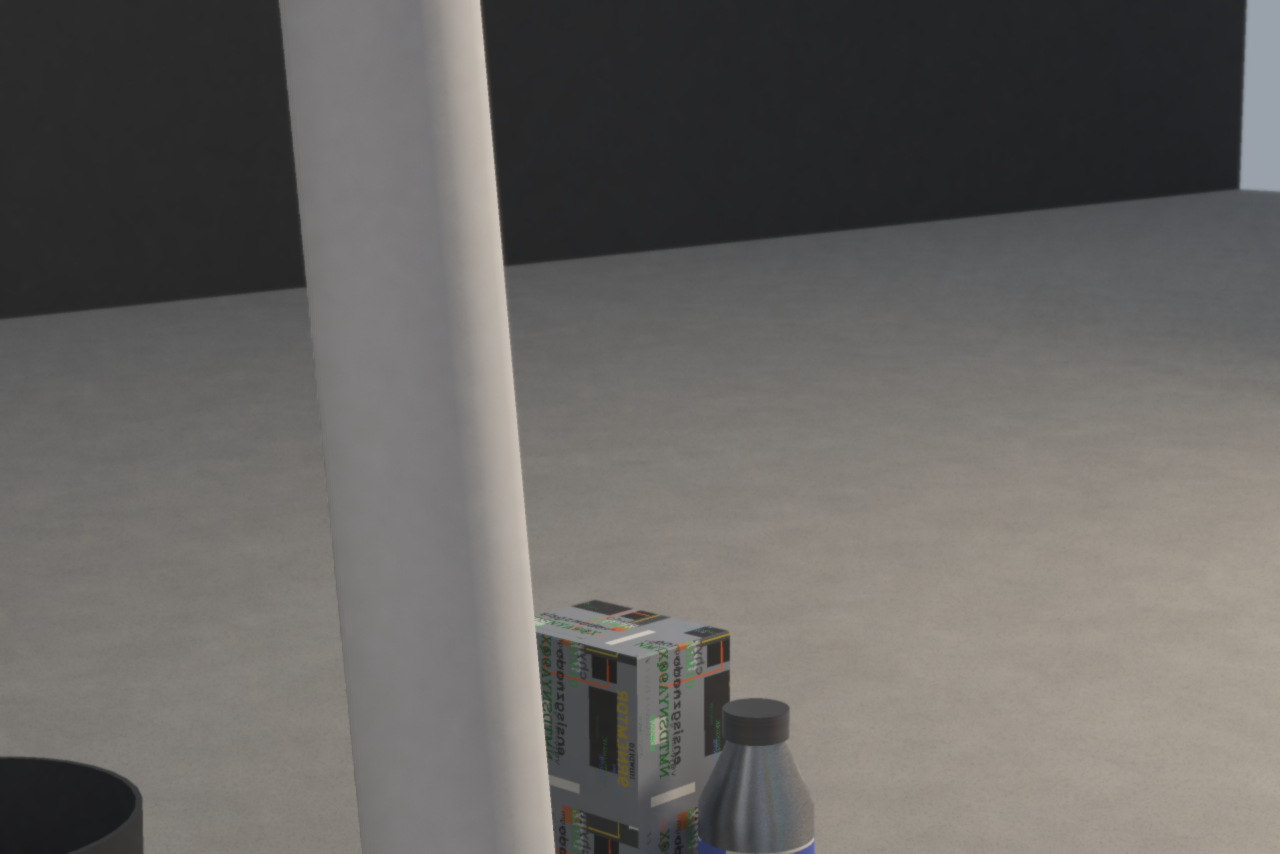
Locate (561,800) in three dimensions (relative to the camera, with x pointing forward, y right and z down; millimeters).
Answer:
(1084, -36, 172)

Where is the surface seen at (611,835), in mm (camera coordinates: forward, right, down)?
(1064, -13, 185)

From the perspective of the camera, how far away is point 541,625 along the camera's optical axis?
3.585 ft

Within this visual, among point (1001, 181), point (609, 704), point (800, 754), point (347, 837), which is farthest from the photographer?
point (1001, 181)

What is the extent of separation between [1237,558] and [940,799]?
671 mm

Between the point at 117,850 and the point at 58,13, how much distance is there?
8.730 feet

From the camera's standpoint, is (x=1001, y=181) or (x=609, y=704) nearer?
(x=609, y=704)

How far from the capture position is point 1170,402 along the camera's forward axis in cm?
269.6

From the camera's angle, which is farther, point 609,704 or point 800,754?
point 800,754

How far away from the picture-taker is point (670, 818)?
3.498 ft

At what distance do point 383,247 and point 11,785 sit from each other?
24.37 inches

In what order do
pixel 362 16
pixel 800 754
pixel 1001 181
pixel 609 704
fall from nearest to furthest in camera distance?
pixel 362 16 → pixel 609 704 → pixel 800 754 → pixel 1001 181

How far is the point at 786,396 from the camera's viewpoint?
108.60 inches

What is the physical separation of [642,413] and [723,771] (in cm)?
161.6

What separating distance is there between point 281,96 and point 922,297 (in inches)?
42.44

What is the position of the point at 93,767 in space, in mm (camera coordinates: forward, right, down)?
(1133, -264, 164)

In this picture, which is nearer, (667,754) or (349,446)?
(349,446)

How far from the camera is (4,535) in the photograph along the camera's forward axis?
2064mm

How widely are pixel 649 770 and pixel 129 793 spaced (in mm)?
251

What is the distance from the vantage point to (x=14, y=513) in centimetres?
215.4

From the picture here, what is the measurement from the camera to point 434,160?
62.7 cm

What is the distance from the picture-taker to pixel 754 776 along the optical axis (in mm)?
1038

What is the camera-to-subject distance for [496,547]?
64.2 cm
